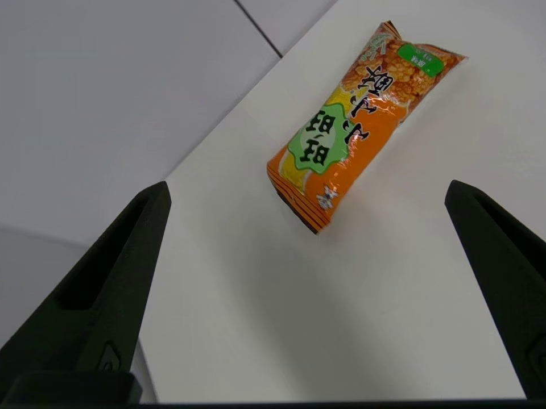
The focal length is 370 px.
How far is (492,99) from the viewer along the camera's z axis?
33.5 cm

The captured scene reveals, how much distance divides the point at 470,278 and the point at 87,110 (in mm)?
420

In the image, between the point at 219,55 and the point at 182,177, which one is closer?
the point at 219,55

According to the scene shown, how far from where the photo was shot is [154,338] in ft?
1.545

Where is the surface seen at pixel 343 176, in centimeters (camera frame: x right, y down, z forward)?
(6.9, -2.8, 35.9)

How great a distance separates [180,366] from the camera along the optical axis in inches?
17.07

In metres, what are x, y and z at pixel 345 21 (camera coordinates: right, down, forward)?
(0.092, -0.233, 0.464)

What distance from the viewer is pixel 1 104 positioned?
0.364m

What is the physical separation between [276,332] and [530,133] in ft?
0.987

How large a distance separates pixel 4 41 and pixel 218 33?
8.11 inches

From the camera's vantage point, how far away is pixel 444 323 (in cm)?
29.7

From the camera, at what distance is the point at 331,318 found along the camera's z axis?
1.154ft

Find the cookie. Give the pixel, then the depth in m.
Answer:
[353,122], 0.354 m

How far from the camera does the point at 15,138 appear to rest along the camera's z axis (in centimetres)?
39.4

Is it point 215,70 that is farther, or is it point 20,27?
point 215,70

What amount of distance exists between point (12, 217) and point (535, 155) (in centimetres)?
56.1

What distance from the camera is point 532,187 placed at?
29.4cm
